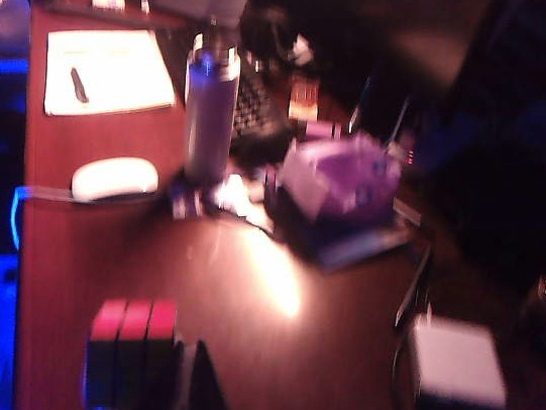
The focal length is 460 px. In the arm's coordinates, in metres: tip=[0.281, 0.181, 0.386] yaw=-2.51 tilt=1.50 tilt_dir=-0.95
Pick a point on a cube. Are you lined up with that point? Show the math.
Cube: pixel (131, 353)
Spot straight below the gripper: below the image
Gap right in the image ≈ -0.038 m
Gap up in the image ≈ 0.123 m
Image right, in the arm's axes = (cos(yaw), sin(yaw)) = (cos(-2.51), sin(-2.51)) = (-0.807, -0.590)
Image up, in the arm's axes = (-sin(yaw), cos(yaw)) = (0.590, -0.807)
Move = gap right × image right + gap up × image up = -0.038 × (-0.807, -0.590) + 0.123 × (0.590, -0.807) = (0.103, -0.077) m
New position = tip + move = (0.281, 0.181) + (0.103, -0.077) = (0.384, 0.104) m
Length of the move = √(0.103² + (-0.077)²) = 0.129 m
Lined up (within 0.02 m)? 0.129 ≥ 0.02, so no
